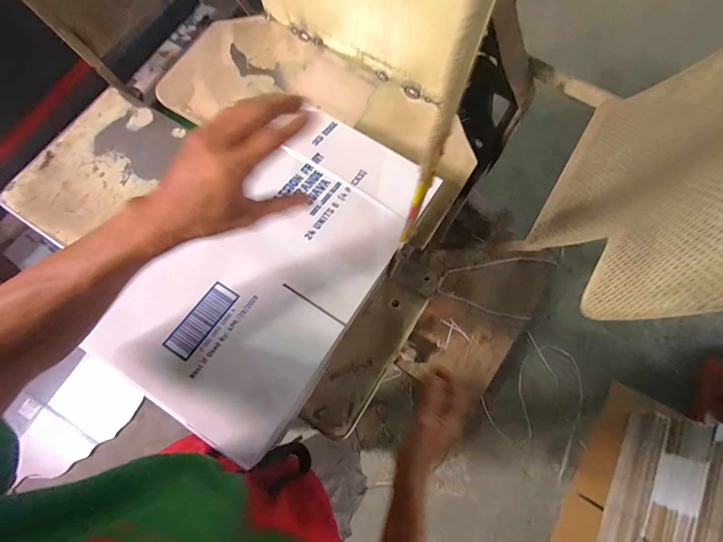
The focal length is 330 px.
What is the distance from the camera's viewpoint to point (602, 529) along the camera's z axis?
3.572 feet

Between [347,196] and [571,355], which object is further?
[571,355]

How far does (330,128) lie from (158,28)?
1723 mm

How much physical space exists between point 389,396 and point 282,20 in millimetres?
1292

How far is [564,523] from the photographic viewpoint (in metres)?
1.253

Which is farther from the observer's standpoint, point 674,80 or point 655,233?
point 674,80

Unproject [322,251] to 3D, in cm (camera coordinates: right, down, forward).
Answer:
(-6.1, -3.1, 52.9)

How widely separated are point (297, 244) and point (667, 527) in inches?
49.78

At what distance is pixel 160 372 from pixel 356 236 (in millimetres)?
335

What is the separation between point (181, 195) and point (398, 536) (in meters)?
0.458

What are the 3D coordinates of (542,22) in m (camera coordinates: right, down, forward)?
(1.081, -1.491, 2.004)

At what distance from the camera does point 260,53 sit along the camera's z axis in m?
0.832

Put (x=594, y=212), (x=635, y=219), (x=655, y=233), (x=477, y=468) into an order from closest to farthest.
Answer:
(x=655, y=233)
(x=635, y=219)
(x=594, y=212)
(x=477, y=468)

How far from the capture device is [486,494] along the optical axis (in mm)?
1285

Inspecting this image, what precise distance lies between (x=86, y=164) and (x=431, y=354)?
116.8cm

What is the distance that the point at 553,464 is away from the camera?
1.290 metres

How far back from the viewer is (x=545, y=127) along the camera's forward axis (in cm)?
173.5

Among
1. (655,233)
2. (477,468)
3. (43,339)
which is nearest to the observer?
(43,339)

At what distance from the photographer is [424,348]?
1.284 metres

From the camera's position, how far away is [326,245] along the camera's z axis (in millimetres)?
534

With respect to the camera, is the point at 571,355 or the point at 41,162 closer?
the point at 41,162

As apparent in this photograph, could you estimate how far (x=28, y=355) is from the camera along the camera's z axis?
29.9 cm

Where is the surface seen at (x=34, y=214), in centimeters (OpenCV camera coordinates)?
(-70.8, -12.1, 72.4)
